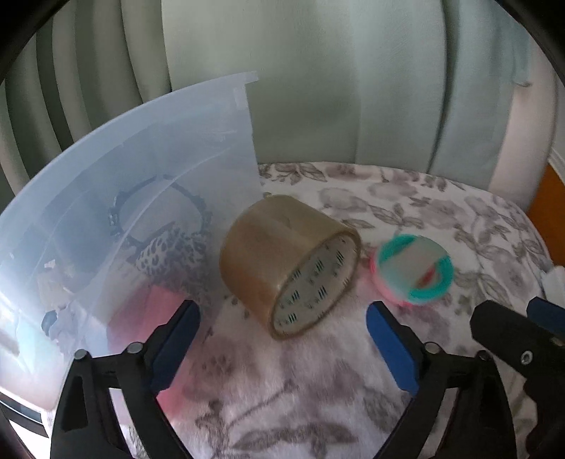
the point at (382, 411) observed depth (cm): 10.0
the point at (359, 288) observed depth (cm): 17.1
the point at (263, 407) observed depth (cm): 11.7
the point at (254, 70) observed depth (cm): 20.0
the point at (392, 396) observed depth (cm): 10.5
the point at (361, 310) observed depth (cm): 15.7
